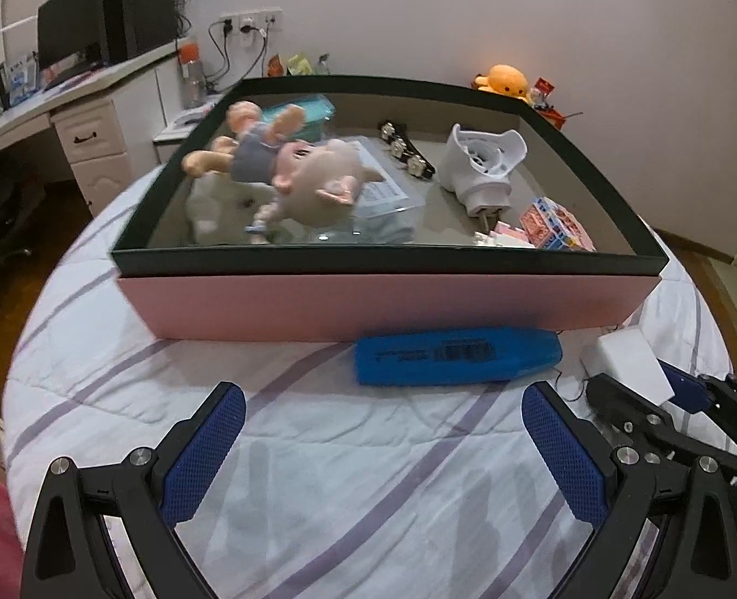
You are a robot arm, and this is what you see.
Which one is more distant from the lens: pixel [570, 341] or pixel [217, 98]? pixel [217, 98]
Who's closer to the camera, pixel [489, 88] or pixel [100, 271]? pixel [100, 271]
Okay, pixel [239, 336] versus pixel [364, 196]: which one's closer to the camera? pixel [239, 336]
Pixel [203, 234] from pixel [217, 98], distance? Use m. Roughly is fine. 1.22 meters
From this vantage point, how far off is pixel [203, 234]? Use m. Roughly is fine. 0.16 meters
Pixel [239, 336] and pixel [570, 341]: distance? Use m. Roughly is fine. 0.17 meters
